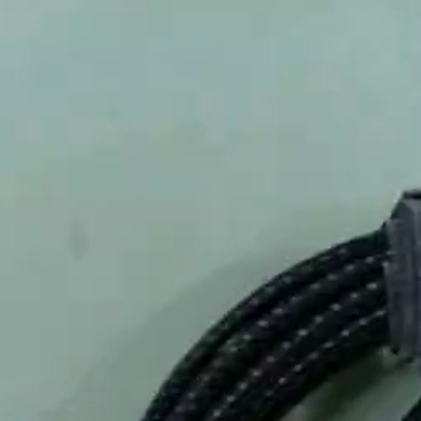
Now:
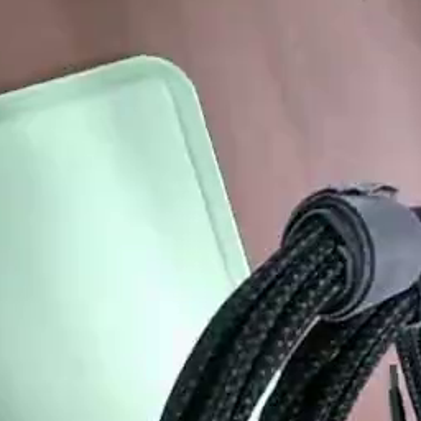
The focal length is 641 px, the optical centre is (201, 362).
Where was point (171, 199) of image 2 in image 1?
out of view
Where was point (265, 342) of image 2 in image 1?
moved
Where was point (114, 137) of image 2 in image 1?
out of view
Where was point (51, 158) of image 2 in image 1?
out of view
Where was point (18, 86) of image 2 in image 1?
out of view
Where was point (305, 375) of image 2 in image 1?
moved
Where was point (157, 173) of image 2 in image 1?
out of view
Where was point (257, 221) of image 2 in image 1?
out of view
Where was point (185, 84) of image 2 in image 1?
out of view
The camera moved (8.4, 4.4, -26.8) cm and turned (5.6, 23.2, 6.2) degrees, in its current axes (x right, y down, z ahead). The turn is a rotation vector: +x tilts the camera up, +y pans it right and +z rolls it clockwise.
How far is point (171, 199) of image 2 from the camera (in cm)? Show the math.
Same point in image 1: out of view, so can't triangulate
Depth by eye ≈ 44.3 cm
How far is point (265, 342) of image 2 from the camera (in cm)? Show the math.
Same point in image 1: it moved, so can't triangulate
Depth by eye ≈ 13.6 cm
